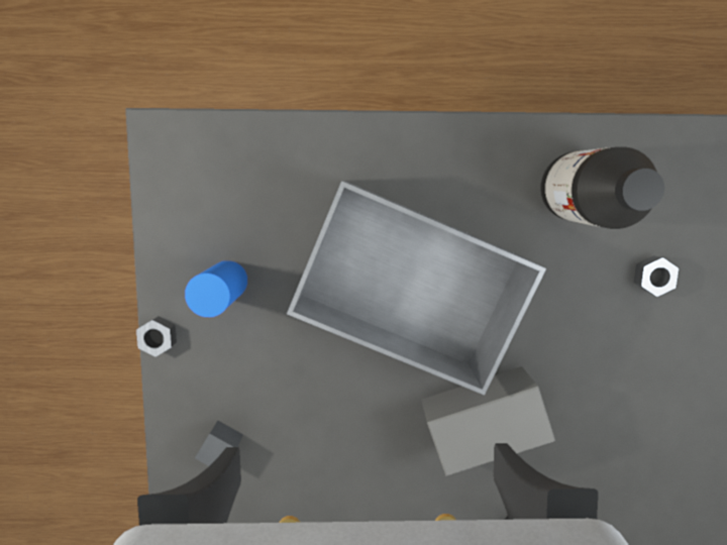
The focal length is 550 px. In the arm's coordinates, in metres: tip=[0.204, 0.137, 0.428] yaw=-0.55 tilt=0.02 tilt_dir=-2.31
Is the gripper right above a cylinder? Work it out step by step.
Cylinder: at (216, 289)
Spot straight below the gripper: (365, 270)
Error right in the picture ≈ -0.128 m
Error up in the picture ≈ -0.002 m
Picture right, in the arm's axes = (cos(yaw), sin(yaw)) = (cos(-0.55), sin(-0.55)) = (0.853, -0.523)
Picture up, in the arm's axes = (-sin(yaw), cos(yaw)) = (0.523, 0.853)
Move = error right × picture right + error up × picture up = -0.128 × (0.853, -0.523) + (-0.002) × (0.523, 0.853) = (-0.110, 0.065) m
New position = tip + move = (0.204, 0.137) + (-0.110, 0.065) = (0.094, 0.202) m
Distance to move = √((-0.110)² + 0.065²) = 0.128 m
Lined up (within 0.02 m)? 0.128 ≥ 0.02, so no
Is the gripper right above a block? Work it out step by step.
Block: at (487, 420)
Spot straight below the gripper: (365, 270)
Error right in the picture ≈ 0.110 m
Error up in the picture ≈ -0.133 m
Picture right, in the arm's axes = (cos(yaw), sin(yaw)) = (cos(-0.55), sin(-0.55)) = (0.853, -0.523)
Picture up, in the arm's axes = (-sin(yaw), cos(yaw)) = (0.523, 0.853)
Move = error right × picture right + error up × picture up = 0.110 × (0.853, -0.523) + (-0.133) × (0.523, 0.853) = (0.024, -0.171) m
New position = tip + move = (0.204, 0.137) + (0.024, -0.171) = (0.228, -0.034) m
Distance to move = √(0.024² + (-0.171)²) = 0.173 m
Lined up (within 0.02 m)? 0.173 ≥ 0.02, so no
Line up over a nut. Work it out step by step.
Nut: at (147, 340)
Spot straight below the gripper: (365, 270)
Error right in the picture ≈ -0.217 m
Error up in the picture ≈ -0.067 m
Picture right, in the arm's axes = (cos(yaw), sin(yaw)) = (cos(-0.55), sin(-0.55)) = (0.853, -0.523)
Picture up, in the arm's axes = (-sin(yaw), cos(yaw)) = (0.523, 0.853)
Move = error right × picture right + error up × picture up = -0.217 × (0.853, -0.523) + (-0.067) × (0.523, 0.853) = (-0.220, 0.056) m
New position = tip + move = (0.204, 0.137) + (-0.220, 0.056) = (-0.016, 0.193) m
Distance to move = √((-0.220)² + 0.056²) = 0.227 m
Lined up to begin with (within 0.02 m)? 0.227 ≥ 0.02, so no
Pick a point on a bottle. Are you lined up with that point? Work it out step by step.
Bottle: at (602, 187)
Spot straight below the gripper: (365, 270)
Error right in the picture ≈ 0.181 m
Error up in the picture ≈ 0.080 m
Picture right, in the arm's axes = (cos(yaw), sin(yaw)) = (cos(-0.55), sin(-0.55)) = (0.853, -0.523)
Picture up, in the arm's axes = (-sin(yaw), cos(yaw)) = (0.523, 0.853)
Move = error right × picture right + error up × picture up = 0.181 × (0.853, -0.523) + 0.080 × (0.523, 0.853) = (0.196, -0.026) m
New position = tip + move = (0.204, 0.137) + (0.196, -0.026) = (0.400, 0.111) m
Distance to move = √(0.196² + (-0.026)²) = 0.198 m
Lined up (within 0.02 m)? 0.198 ≥ 0.02, so no
